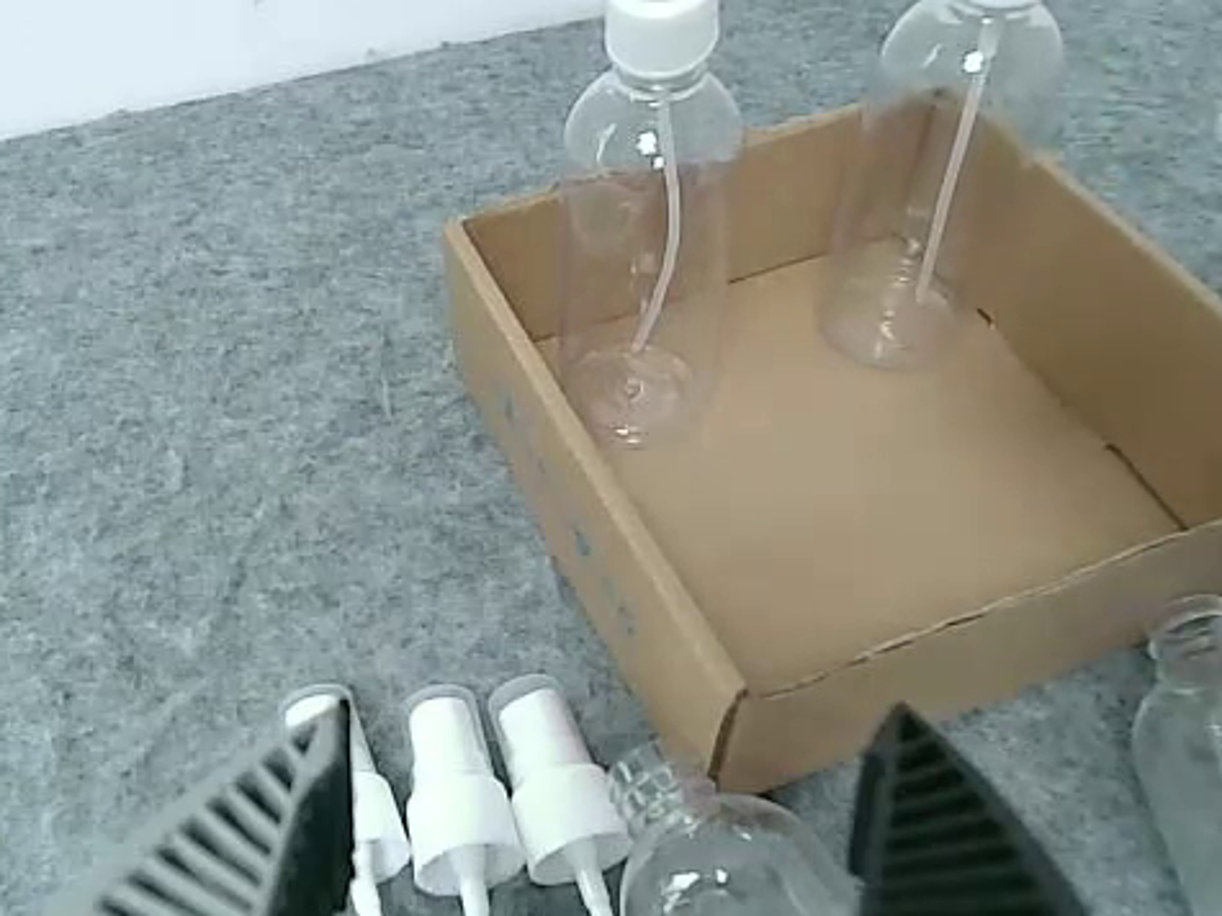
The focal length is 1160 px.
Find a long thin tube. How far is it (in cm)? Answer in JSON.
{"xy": [989, 32], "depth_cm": 29.5}
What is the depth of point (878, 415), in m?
0.358
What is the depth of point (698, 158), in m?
0.276
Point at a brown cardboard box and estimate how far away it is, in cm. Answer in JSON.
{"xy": [950, 533], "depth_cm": 33.2}
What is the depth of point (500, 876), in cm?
26.6
